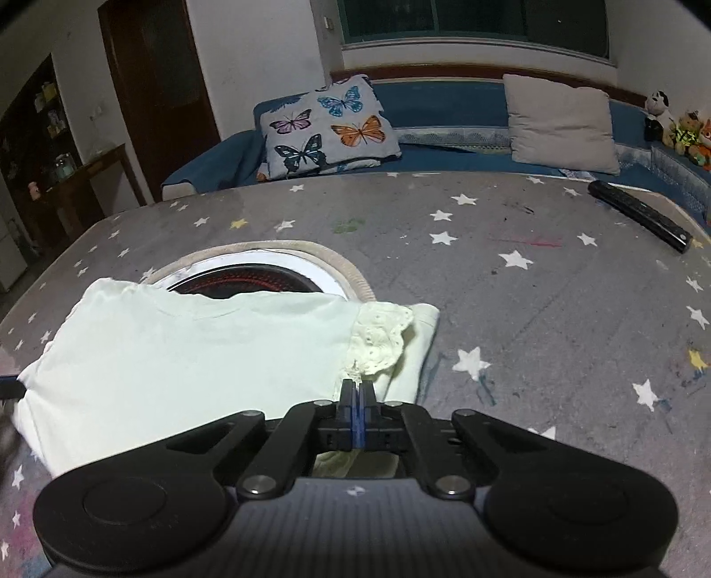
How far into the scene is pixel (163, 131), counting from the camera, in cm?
194.7 cm.

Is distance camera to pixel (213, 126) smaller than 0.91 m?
No.

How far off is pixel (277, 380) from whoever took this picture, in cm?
17.2 cm.

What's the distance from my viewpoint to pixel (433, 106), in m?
1.408 m.

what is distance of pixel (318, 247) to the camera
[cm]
31.3 cm.

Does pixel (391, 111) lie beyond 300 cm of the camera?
No.

